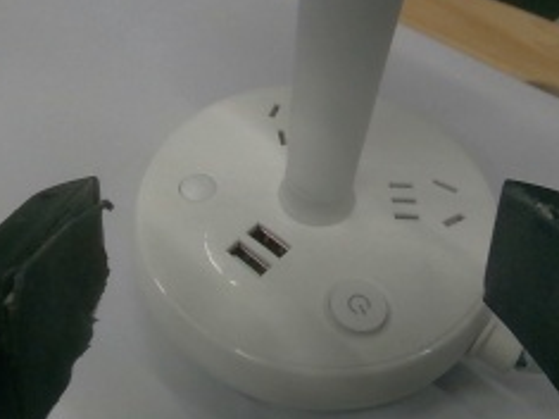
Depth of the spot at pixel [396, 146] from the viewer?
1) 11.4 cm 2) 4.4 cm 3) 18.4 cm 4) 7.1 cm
3)
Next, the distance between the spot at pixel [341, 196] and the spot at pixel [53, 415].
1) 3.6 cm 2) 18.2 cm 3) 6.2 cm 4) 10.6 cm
4)
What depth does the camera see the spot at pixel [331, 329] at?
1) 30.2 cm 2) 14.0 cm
2)
